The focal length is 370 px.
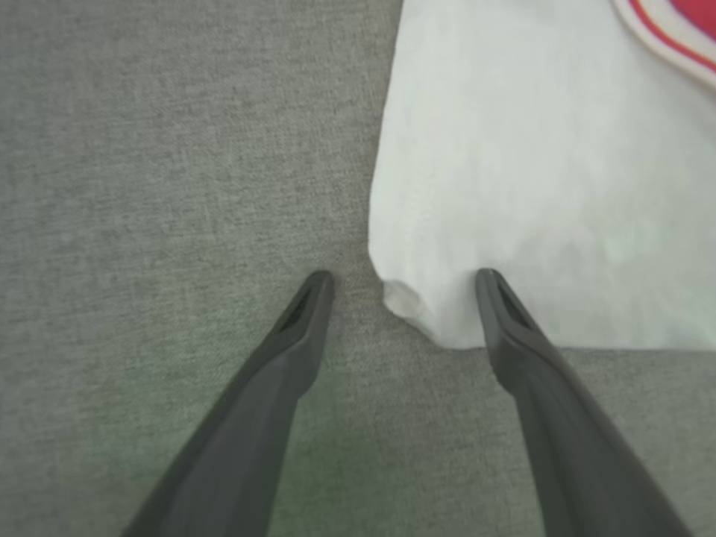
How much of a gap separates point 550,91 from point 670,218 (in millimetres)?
52

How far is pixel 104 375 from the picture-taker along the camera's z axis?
0.099 m

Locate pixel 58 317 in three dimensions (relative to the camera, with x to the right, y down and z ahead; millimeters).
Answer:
(-78, 13, 99)

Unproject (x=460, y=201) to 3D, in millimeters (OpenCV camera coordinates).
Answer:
(27, -18, 96)

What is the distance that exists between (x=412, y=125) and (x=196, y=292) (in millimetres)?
73

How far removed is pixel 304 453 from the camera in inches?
3.88

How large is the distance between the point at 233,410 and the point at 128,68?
9.7 cm

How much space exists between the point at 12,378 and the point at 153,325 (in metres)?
0.040

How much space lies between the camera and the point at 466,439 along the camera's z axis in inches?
3.86

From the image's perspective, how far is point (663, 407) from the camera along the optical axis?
97 mm

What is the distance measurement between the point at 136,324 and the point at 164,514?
5.9 cm

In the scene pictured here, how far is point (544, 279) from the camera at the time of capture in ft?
0.323

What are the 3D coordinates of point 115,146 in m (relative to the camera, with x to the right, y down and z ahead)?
(-0.065, -0.033, 0.101)

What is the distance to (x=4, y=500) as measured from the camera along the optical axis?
0.099 meters

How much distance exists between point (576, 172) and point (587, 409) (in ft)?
0.215

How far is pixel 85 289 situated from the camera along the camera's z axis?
10.0 cm

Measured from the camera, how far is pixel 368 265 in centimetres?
9.8

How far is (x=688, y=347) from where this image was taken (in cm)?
9.7
